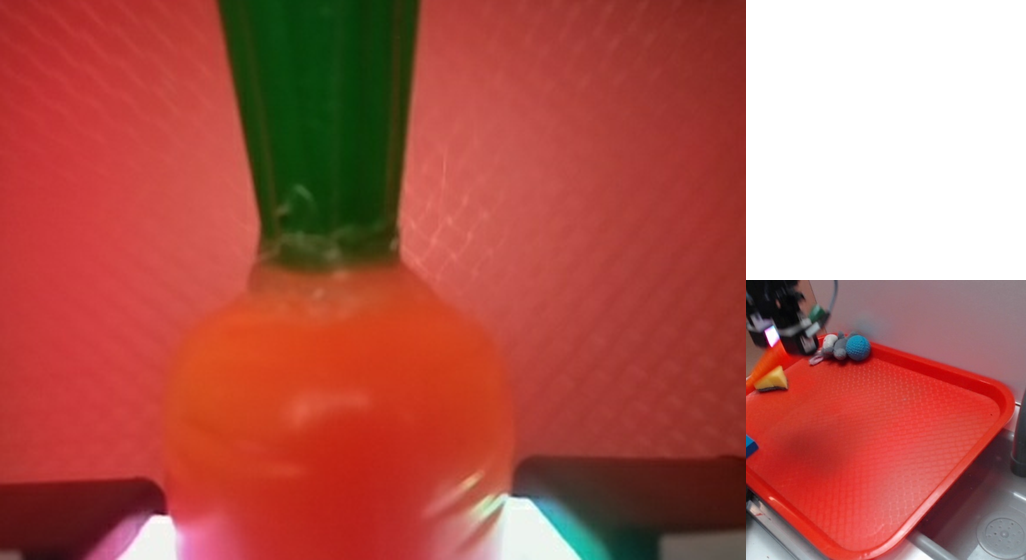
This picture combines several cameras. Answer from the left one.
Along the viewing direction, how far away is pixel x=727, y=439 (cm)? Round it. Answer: Its depth is about 20 cm.
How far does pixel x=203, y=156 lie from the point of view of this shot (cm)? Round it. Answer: Around 20 cm.
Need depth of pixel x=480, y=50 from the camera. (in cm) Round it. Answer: Depth: 20 cm.
